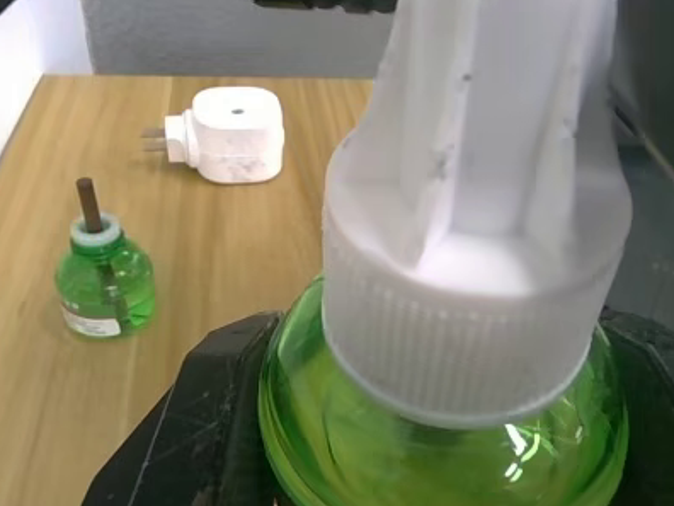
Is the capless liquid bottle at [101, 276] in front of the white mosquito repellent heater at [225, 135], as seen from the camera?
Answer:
yep
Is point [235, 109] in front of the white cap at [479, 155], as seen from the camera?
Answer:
nope
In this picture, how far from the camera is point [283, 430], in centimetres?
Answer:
7.0 centimetres
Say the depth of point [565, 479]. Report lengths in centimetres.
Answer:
6.6 centimetres
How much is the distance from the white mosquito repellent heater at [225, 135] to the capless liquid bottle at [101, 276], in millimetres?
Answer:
129 millimetres
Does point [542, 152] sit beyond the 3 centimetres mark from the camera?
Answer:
yep
